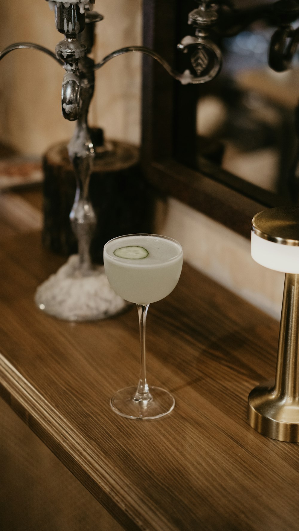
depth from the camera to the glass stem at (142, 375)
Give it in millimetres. Roughly 885 millimetres.
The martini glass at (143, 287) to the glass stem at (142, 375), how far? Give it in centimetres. It's about 10.6 centimetres.
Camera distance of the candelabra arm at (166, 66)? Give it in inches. Roughly 36.2 inches.
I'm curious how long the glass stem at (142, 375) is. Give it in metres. Probably 0.094 metres.
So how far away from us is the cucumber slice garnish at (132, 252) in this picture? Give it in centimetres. 84.4 centimetres from the camera.
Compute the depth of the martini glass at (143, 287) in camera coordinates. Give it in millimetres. The martini glass at (143, 287) sits about 828 millimetres away.
